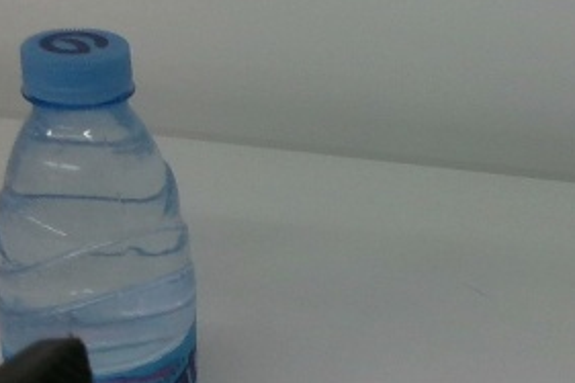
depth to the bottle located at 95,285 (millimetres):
292
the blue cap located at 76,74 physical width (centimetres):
3.0
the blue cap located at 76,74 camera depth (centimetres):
26.9
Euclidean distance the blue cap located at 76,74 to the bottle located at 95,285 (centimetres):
6.8
